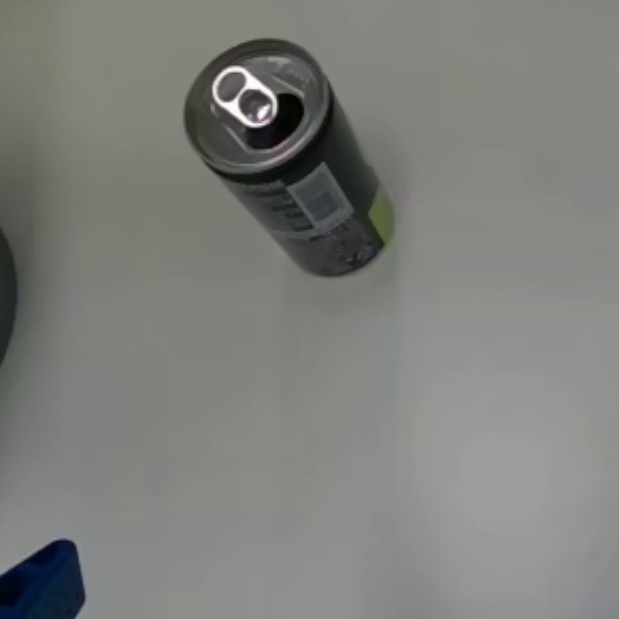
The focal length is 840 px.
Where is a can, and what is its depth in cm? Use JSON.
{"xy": [292, 166], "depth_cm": 28.5}
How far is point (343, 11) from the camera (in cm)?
42.0
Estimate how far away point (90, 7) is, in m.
0.46
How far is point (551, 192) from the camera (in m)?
0.37
